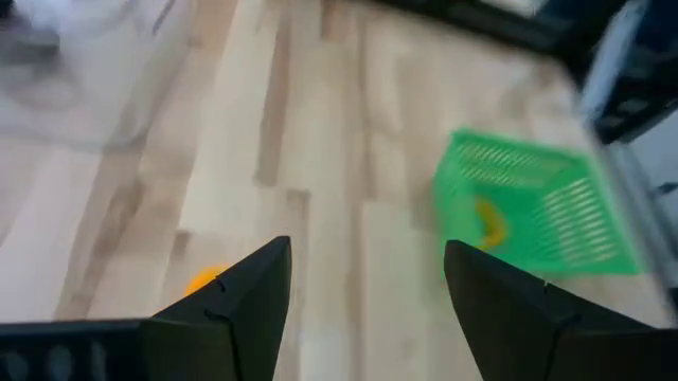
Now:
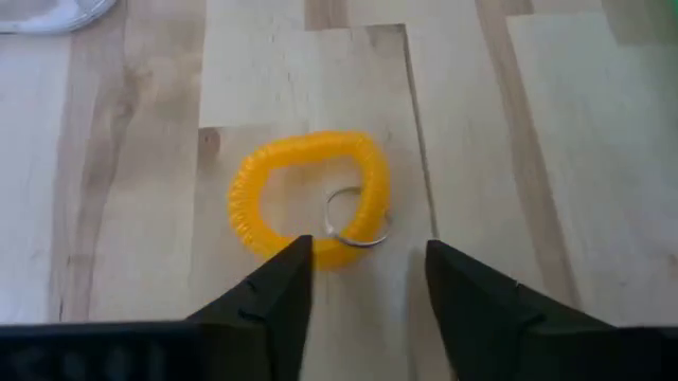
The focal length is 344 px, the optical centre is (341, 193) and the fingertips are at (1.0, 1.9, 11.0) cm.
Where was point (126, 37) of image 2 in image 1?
[141, 161]
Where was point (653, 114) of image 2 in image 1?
[418, 268]
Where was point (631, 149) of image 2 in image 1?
[405, 285]
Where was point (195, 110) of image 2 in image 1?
[177, 217]
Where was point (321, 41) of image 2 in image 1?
[259, 194]
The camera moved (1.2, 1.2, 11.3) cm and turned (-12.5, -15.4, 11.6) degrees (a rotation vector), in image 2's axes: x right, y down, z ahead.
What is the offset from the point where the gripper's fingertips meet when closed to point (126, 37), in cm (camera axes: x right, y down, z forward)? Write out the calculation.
Same point in image 1: (141, 161)
Lens distortion: small
Without the rotation = (141, 161) rotated by (12.5, 15.4, -11.6) degrees = (237, 120)
Disparity in x = 237 - 126 = 111 px
Pixels from centre = 237 - 341 = -104 px
Depth = (focal length * move right - pixels from centre * move ahead) / disparity = (344 * 1.2 - (-104) * 11.3) / 111 = (412.8 - (-1175.2)) / 111 = 1588 / 111 = 14.3 cm
Right of the camera ≈ -9.1 cm
Down from the camera ≈ -6.6 cm
From the fingertips = (right, down, depth) - fingertips = (-9.1, -6.6, 14.3) - (1.0, 1.9, 11.0) = (-10.1, -8.5, 3.3) cm
Would closing now pinch that exact spot? no
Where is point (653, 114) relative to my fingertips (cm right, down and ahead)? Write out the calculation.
Same point in image 1: (418, 268)
Lens distortion: small
Without the rotation = (418, 268) rotated by (12.5, 15.4, -11.6) degrees = (529, 167)
Disparity in x = 529 - 653 = -124 px
Pixels from centre = 529 - 341 = 188 px
Depth = (focal length * move right - pixels from centre * move ahead) / disparity = (344 * 1.2 - 188 * 11.3) / (-124) = (412.8 - 2124.4) / (-124) = -1711.6 / (-124) = 13.8 cm
Right of the camera ≈ 12.7 cm
Down from the camera ≈ -3.2 cm
From the fingertips = (right, down, depth) - fingertips = (12.7, -3.2, 13.8) - (1.0, 1.9, 11.0) = (11.7, -5.1, 2.8) cm
Would closing now pinch that exact spot? no
